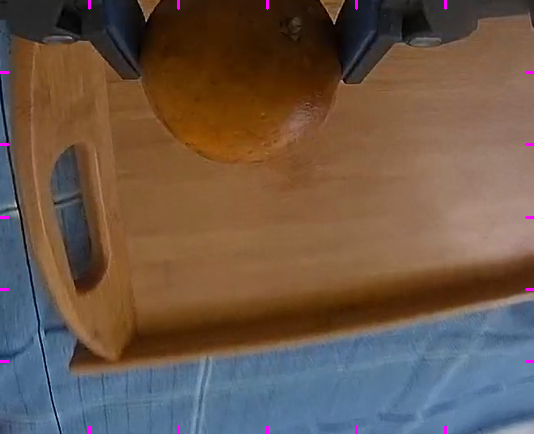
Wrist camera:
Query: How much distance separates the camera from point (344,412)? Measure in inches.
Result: 19.8 inches from the camera.
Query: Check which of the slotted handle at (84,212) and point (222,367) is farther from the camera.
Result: Looks like point (222,367).
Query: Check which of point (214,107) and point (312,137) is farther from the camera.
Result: Farther: point (312,137)
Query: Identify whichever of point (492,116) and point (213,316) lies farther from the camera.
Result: Point (213,316) is farther.
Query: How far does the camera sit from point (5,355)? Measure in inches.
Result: Its depth is about 12.8 inches.
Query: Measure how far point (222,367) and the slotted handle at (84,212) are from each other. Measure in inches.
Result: 7.4 inches
